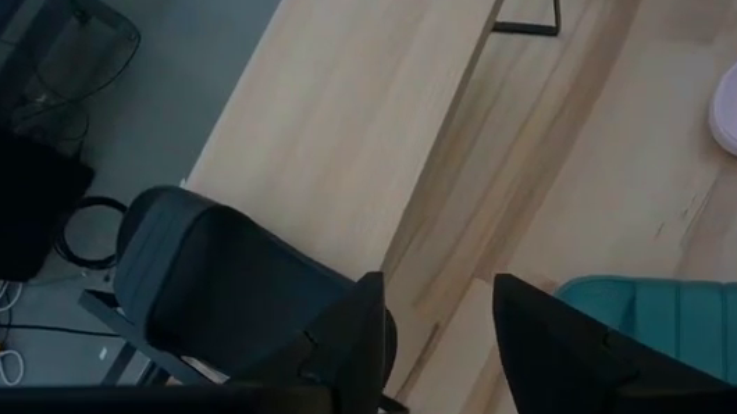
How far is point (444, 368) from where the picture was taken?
37.4 centimeters

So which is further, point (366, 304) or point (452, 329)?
point (452, 329)

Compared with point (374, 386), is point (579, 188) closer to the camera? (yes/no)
no

